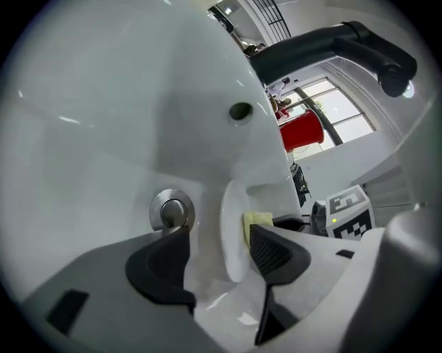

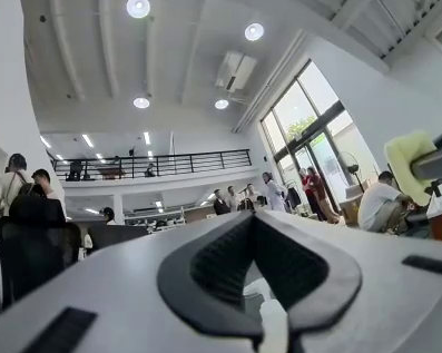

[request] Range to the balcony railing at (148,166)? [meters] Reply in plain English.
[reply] In this image, the depth of the balcony railing at (148,166) is roughly 5.80 metres.
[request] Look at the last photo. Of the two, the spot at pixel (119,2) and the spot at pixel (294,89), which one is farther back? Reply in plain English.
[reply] For the spot at pixel (119,2) versus the spot at pixel (294,89), the deeper object is the spot at pixel (294,89).
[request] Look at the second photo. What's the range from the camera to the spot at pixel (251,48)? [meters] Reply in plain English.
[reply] From the lens, the spot at pixel (251,48) is about 4.12 metres away.
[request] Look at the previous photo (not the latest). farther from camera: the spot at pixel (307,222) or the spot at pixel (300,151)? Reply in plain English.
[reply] Between the spot at pixel (307,222) and the spot at pixel (300,151), the more distant from the lens is the spot at pixel (300,151).
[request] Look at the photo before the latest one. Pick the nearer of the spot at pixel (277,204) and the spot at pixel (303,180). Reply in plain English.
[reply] Between the spot at pixel (277,204) and the spot at pixel (303,180), the lens is nearest to the spot at pixel (277,204).
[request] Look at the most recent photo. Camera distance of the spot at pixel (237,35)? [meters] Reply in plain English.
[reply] Measured from the camera, the spot at pixel (237,35) is 3.72 metres away.
